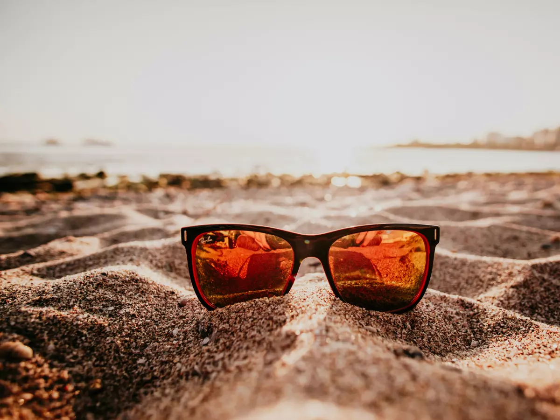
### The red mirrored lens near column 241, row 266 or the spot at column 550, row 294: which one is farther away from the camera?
The spot at column 550, row 294

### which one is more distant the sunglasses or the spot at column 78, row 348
The sunglasses

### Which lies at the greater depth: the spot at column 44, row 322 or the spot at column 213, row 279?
The spot at column 213, row 279

